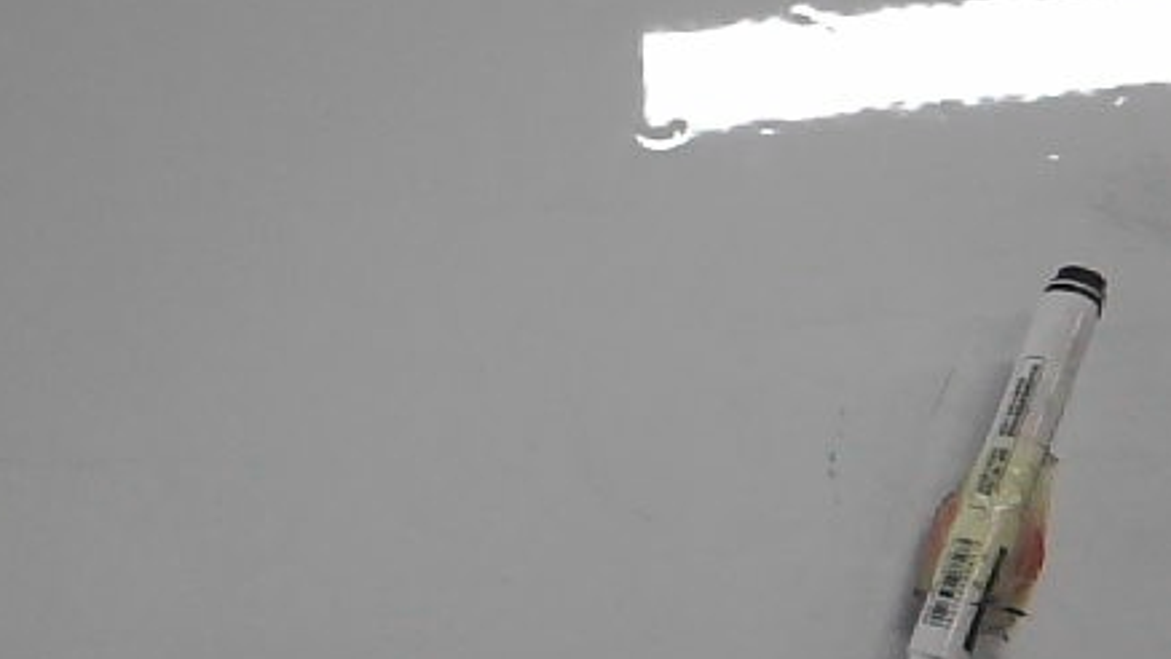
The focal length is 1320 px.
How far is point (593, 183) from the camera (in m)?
0.383
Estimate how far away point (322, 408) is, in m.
0.360
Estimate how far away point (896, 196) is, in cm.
38.4
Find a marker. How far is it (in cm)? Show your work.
Pixel: (998, 494)
Endpoints: (961, 503), (1027, 525)
Size in pixels = √((1027 - 961)² + (525 - 503)²) = 70 px
True size ≈ 1.7 cm
Distance = focal length · true size / size in pixels = 1320 · 1.7 / 70 = 32.1 cm
